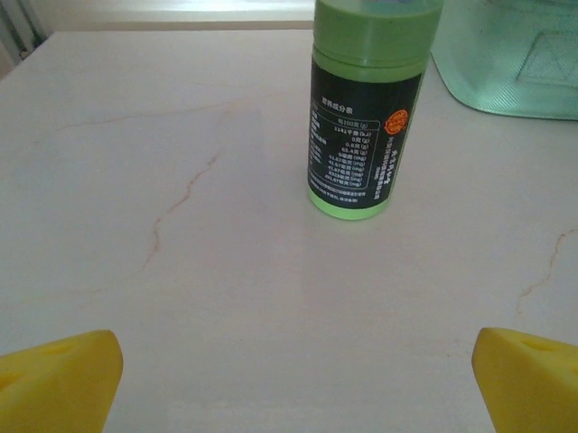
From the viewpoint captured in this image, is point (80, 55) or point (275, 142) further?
point (80, 55)

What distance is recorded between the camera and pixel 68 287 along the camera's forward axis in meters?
0.171

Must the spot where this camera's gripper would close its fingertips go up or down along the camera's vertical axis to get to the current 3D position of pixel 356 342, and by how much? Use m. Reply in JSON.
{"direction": "down", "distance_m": 0.020}

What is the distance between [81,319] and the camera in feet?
0.523

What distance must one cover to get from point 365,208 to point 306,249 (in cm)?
3.9

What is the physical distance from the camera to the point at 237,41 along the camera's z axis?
36.6 centimetres

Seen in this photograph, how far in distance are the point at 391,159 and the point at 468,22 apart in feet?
0.540

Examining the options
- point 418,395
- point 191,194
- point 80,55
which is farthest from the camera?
point 80,55

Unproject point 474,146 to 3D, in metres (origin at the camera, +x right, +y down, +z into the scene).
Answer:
(0.129, -0.048, 0.246)

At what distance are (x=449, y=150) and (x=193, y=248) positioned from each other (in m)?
0.181

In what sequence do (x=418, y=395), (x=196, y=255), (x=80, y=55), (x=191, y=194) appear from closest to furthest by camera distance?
(x=418, y=395), (x=196, y=255), (x=191, y=194), (x=80, y=55)

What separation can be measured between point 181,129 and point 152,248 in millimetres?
110

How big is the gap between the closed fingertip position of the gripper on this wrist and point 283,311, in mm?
69

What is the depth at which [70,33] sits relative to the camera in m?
0.383

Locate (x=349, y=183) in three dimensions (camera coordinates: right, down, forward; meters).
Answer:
(0.030, -0.016, 0.178)

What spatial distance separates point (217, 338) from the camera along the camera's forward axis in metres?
0.153

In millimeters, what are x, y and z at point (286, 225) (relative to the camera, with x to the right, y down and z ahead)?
(-2, 6, 197)

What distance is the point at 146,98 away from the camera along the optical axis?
11.46 inches

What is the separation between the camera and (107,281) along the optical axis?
17.3cm

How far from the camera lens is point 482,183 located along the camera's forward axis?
8.66 inches

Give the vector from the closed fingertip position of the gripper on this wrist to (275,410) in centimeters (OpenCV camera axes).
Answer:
(-0.7, 3.9, 4.1)

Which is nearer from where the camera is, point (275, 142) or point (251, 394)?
point (251, 394)

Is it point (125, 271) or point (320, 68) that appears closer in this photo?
point (320, 68)

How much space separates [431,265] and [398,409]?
0.073 metres

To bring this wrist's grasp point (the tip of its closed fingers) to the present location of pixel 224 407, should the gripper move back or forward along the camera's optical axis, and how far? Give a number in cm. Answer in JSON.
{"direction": "forward", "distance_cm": 4.2}

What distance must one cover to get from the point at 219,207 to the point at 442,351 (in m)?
0.135

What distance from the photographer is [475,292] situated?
6.62 inches
